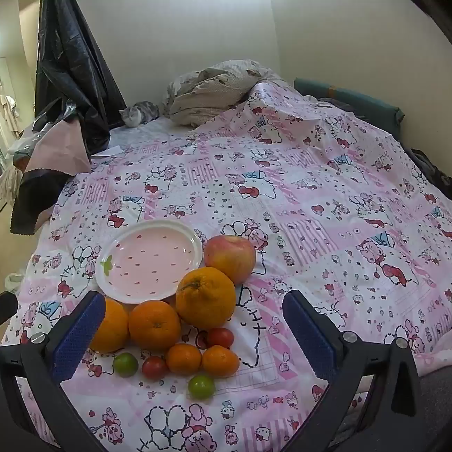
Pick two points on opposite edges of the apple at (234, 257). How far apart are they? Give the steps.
Actual span ≈ 8.2 cm
Edge pixels: (208, 240), (252, 270)
Span in the image = √((252 − 208)² + (270 − 240)²) = 53 px
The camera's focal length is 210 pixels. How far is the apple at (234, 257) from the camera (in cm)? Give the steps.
Depth = focal length × actual span / span in the image = 210 × 8.2 / 53 = 32.5 cm
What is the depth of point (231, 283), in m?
0.275
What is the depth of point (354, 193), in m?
0.430
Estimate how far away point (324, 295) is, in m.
0.271
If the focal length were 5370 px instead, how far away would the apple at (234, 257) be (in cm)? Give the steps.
Depth = focal length × actual span / span in the image = 5370 × 8.2 / 53 = 830.8 cm
